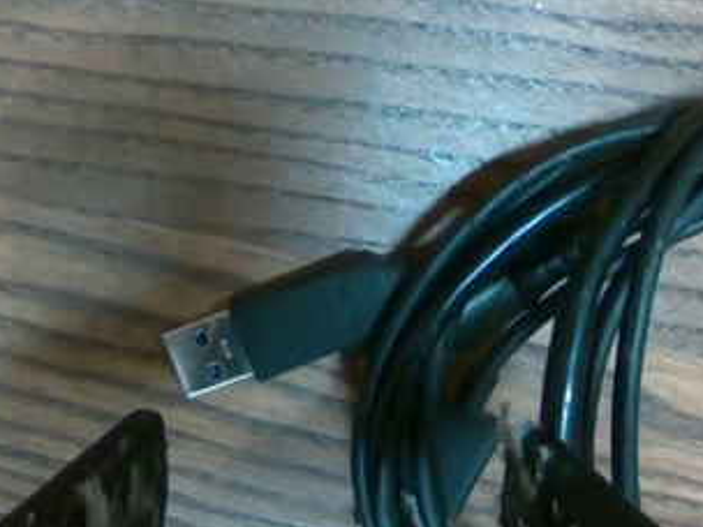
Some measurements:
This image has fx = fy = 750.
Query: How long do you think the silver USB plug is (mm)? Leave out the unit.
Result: 41
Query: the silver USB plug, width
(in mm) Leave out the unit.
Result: 15
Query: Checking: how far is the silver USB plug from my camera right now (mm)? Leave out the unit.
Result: 123
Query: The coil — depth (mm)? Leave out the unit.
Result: 115
